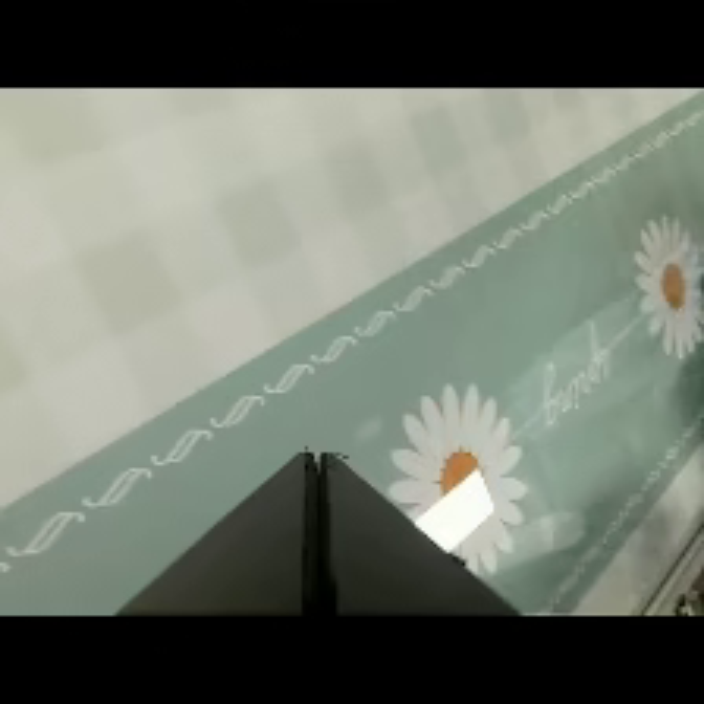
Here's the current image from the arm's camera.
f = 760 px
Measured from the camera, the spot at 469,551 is 46 cm away.
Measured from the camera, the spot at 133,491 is 33 cm away.
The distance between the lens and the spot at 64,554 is 31 cm.
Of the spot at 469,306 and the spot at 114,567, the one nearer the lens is the spot at 114,567.
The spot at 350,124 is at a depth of 43 cm.
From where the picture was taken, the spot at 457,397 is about 47 cm away.
